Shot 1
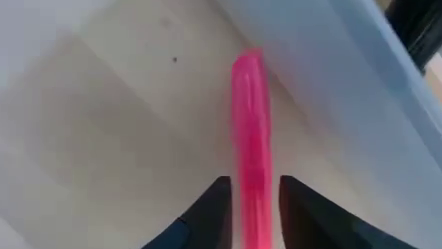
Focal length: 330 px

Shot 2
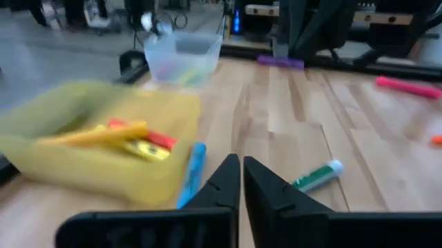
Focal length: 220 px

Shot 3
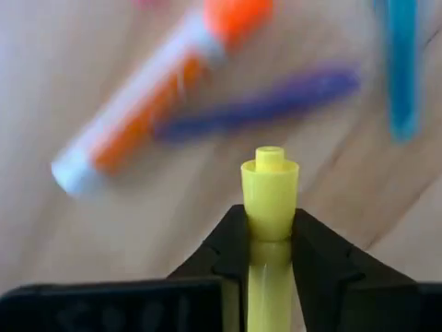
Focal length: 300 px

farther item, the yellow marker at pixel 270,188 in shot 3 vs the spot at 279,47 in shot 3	spot at 279,47 in shot 3
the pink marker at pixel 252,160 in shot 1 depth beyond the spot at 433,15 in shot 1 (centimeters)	2.9
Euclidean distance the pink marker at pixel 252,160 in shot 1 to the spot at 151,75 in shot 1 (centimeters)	4.8
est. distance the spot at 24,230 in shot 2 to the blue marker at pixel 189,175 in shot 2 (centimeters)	15.2
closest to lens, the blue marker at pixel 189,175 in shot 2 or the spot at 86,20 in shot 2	blue marker at pixel 189,175 in shot 2
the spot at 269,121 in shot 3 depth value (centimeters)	13.4
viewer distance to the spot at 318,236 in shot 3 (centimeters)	7.9
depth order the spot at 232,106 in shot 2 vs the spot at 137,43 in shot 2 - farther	spot at 137,43 in shot 2
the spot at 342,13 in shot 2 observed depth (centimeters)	21.7
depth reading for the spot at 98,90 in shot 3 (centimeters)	14.6
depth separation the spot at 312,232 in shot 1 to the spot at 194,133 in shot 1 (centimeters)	4.7
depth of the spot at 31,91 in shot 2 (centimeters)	204.1
